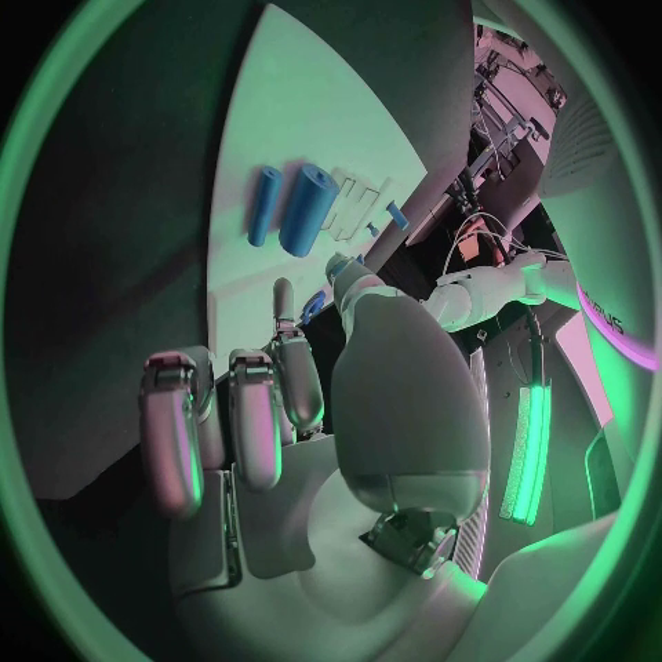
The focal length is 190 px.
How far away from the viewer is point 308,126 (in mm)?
99

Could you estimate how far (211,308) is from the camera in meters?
0.17

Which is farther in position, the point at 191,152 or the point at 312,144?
the point at 312,144

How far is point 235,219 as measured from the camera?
0.391 ft

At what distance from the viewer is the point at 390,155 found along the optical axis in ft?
0.60

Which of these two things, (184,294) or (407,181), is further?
(407,181)

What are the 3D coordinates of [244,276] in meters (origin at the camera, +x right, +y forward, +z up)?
(-0.083, 0.176, 0.043)

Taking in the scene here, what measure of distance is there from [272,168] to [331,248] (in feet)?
0.60

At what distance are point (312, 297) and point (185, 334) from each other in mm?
252

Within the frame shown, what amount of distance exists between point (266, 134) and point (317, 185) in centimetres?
4.5

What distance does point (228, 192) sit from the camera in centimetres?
9.9

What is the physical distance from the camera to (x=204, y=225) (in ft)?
0.34

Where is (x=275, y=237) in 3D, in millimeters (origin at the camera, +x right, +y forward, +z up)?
(-49, 168, 72)

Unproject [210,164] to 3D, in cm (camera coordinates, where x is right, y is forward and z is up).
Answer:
(-6.6, 7.8, 7.6)

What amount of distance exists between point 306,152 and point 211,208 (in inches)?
3.06

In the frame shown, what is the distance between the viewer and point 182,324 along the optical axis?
152mm

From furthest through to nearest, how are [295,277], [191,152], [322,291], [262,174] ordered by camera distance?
1. [322,291]
2. [295,277]
3. [262,174]
4. [191,152]

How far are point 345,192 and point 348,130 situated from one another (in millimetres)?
51

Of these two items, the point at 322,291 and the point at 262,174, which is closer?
the point at 262,174

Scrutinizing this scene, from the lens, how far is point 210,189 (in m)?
0.09

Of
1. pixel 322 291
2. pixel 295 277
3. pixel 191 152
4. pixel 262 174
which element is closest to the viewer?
pixel 191 152

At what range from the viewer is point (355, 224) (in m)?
0.22

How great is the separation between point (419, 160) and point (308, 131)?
0.25 metres
